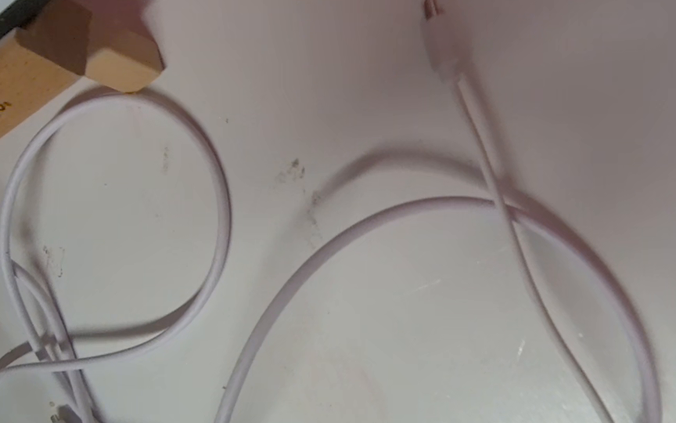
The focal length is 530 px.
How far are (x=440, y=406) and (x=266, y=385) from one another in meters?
0.069

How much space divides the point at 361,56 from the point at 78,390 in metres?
0.189

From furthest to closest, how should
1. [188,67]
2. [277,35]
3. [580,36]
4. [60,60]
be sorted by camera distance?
[188,67] → [277,35] → [60,60] → [580,36]

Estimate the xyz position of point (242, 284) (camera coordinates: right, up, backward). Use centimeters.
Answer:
(-3.5, -2.5, -20.8)

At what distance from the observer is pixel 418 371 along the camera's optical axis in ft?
0.581

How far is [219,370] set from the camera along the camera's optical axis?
218mm

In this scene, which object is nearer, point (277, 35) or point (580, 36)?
point (580, 36)

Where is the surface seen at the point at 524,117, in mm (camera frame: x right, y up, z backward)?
(56, 26, -151)

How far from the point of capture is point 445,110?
162mm

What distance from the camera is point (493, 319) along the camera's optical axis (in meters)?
0.163

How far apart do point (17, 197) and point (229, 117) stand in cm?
12.4

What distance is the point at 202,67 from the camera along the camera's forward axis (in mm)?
205

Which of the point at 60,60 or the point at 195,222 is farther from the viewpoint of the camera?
the point at 195,222

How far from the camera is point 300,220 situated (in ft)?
0.632

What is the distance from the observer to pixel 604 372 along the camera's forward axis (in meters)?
0.148

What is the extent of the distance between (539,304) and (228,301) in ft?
0.385

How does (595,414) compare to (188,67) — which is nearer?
(595,414)

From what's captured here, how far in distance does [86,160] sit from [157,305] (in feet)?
0.216

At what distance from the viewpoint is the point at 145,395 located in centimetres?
23.9

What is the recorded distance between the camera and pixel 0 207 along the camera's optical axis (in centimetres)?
27.0

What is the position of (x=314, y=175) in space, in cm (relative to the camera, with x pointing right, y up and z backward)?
(-0.7, 1.2, -18.8)

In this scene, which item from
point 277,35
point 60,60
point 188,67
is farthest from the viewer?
point 188,67

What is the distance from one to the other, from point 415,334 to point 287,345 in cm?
5.1
